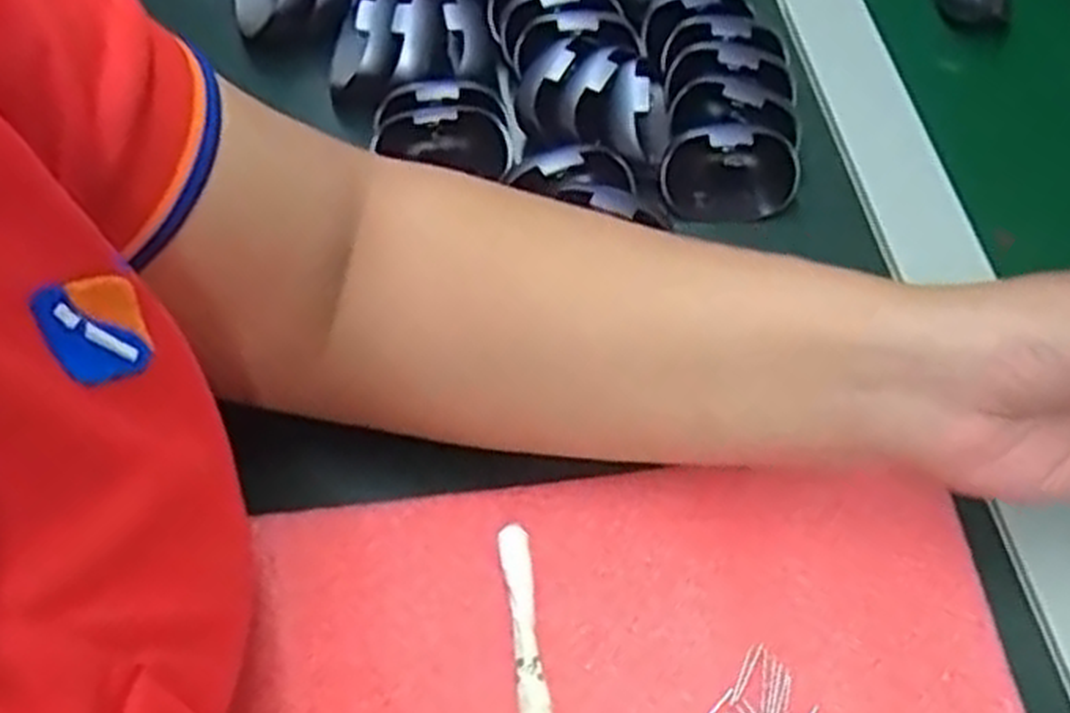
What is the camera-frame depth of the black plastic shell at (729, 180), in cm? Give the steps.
Edge pixels: (659, 173), (799, 173)
Real size parallel to the image plane ≈ 6.1 cm
Size in the image = 799 − 659 = 140 px
Focal length ≈ 1000 px
Distance = focal length × real size ÷ size in the image = 1000 × 6.1 ÷ 140 = 43.6 cm
